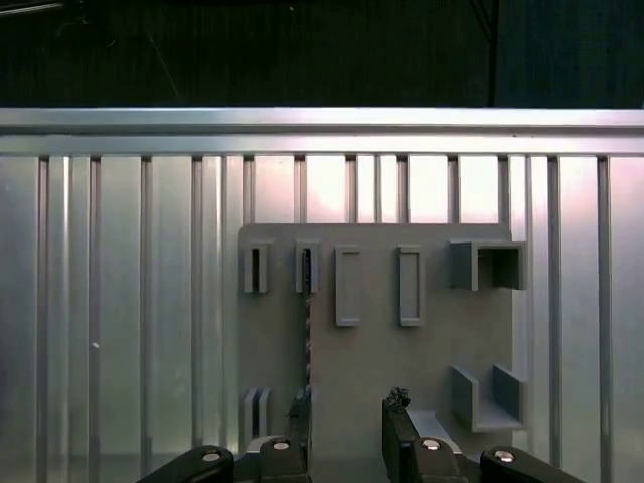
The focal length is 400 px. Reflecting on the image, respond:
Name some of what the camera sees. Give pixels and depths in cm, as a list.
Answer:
- fixture (372,372): 29.9 cm
- table (122,303): 30.3 cm

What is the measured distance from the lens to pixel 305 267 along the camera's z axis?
28.0cm

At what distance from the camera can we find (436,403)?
299 millimetres

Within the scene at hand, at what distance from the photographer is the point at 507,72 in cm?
113.9

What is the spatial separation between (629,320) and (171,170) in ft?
1.232

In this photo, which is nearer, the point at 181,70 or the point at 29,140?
the point at 29,140

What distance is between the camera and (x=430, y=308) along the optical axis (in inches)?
11.83

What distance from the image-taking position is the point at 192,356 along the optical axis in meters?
0.304

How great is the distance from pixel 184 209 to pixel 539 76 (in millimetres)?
1209

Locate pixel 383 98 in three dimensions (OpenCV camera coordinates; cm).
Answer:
(17.7, -41.6, 111.1)

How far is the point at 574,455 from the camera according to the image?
30.6cm

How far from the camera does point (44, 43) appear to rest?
1098 mm

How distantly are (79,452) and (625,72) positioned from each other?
152.6 cm

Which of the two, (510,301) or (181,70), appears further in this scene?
(181,70)

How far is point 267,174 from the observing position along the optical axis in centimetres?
30.7

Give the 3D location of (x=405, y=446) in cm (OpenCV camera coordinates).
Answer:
(2.5, 5.9, 11.8)

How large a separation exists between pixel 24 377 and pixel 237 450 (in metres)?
0.173
